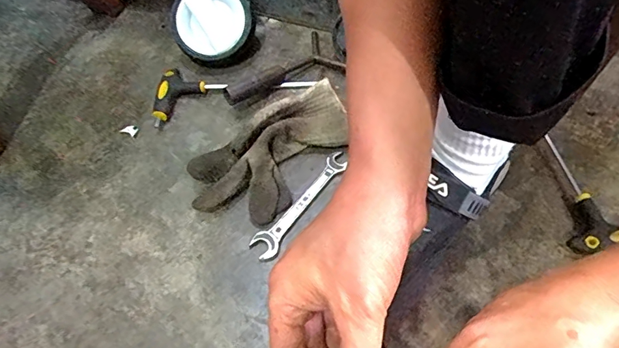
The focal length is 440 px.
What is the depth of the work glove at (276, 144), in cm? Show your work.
Edge pixels: (195, 209), (341, 101)
Physical size across the view: about 20.6 cm
Apparent size = sqrt((341 - 195)^2 + (209 - 101)^2) = 182 px
Depth = focal length * physical size / apparent size = 440 * 20.6 / 182 = 49.8 cm
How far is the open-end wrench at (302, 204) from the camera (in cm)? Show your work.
Edge pixels: (347, 161), (258, 257)
Physical size across the view: about 14.0 cm
Apparent size = sqrt((347 - 258)^2 + (257 - 161)^2) = 131 px
Depth = focal length * physical size / apparent size = 440 * 14.0 / 131 = 47.0 cm
